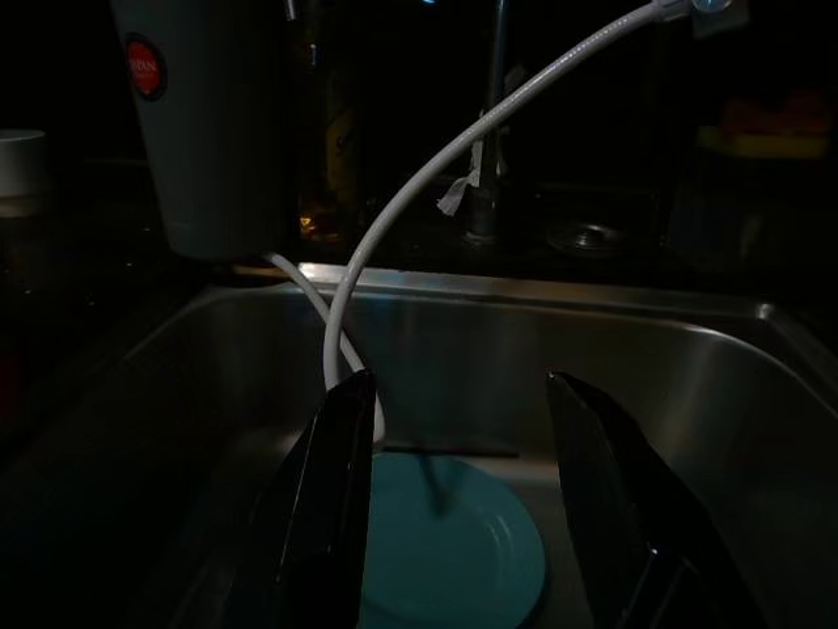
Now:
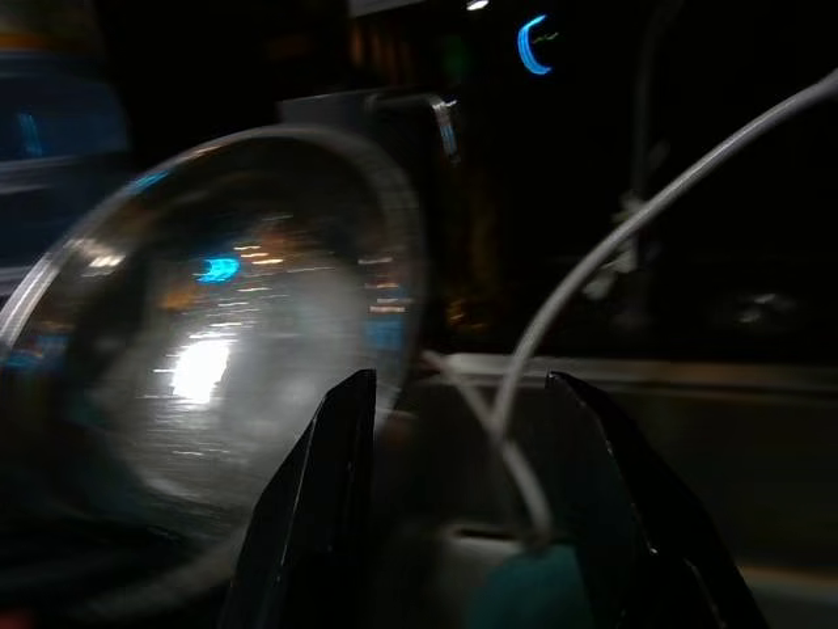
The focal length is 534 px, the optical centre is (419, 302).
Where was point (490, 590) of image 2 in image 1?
hidden
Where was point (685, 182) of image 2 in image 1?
[529, 91]
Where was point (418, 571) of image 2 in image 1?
[258, 484]
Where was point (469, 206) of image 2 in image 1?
[324, 107]
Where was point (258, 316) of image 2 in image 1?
moved
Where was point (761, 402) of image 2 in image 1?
[583, 315]
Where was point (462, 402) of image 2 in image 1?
[310, 313]
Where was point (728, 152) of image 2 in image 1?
[569, 64]
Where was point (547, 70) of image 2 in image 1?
out of view
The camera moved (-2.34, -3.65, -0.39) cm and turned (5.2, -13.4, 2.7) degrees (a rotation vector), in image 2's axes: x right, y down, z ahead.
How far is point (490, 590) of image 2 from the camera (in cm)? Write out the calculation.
Match in image 1: hidden, so can't triangulate
Depth ≈ 48.4 cm
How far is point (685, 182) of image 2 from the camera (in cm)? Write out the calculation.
Match in image 1: (529, 91)
Lens distortion: small
Corrected for the turn = (529, 91) rotated by (-5.2, 13.4, -2.7) degrees = (652, 124)
Disparity in y = 124 - 182 = -58 px
Pixels from centre = 124 - 302 = -178 px
Depth = (focal length × move down - pixels from centre × move ahead) / disparity = (534 × (-3.65) - (-178) × (-0.39)) / (-58) = (-1949.1 - 69.42) / (-58) = -2018.52 / (-58) = 34.8 cm
